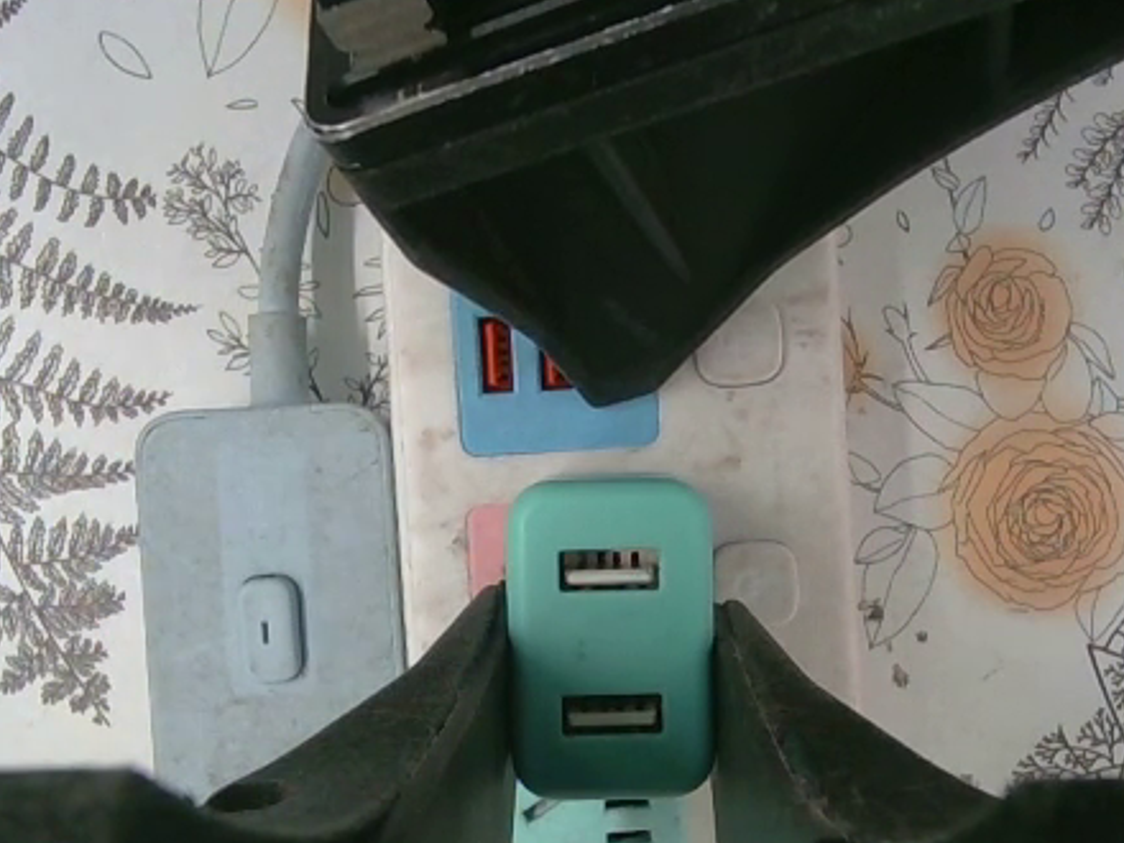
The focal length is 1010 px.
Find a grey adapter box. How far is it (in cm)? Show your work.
Location: (269, 622)
Edge pixels: (146, 608), (399, 592)
Size in pixels = sqrt((399 - 146)**2 + (608 - 592)**2) = 254 px
Actual size ~ 4.3 cm
Depth = focal length * actual size / size in pixels = 1010 * 4.3 / 254 = 17.1 cm
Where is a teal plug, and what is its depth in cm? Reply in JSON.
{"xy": [606, 550], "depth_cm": 12.4}
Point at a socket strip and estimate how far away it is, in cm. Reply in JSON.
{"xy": [793, 430], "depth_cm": 17.2}
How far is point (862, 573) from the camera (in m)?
0.20
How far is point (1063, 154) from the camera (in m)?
0.20
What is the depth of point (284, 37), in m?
0.20
